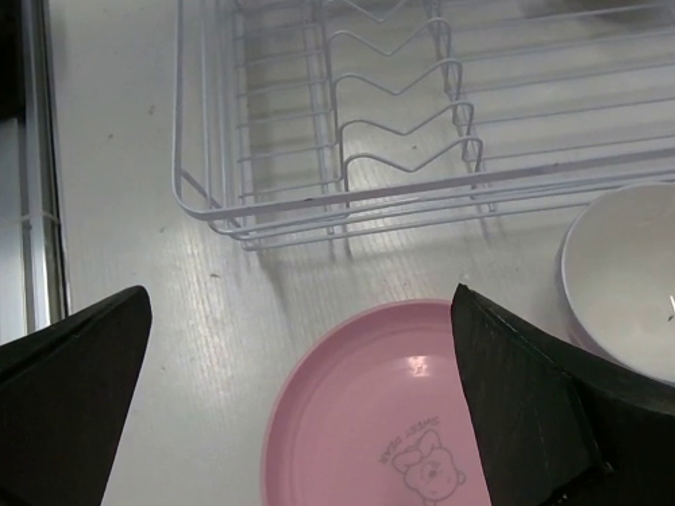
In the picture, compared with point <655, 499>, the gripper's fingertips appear higher.
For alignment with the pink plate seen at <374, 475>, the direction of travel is right.
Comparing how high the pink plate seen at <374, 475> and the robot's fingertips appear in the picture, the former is lower.
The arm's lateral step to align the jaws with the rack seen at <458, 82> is 11.7 centimetres right.
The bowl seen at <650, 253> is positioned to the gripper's right.
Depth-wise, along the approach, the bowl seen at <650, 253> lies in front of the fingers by 12.1 centimetres.
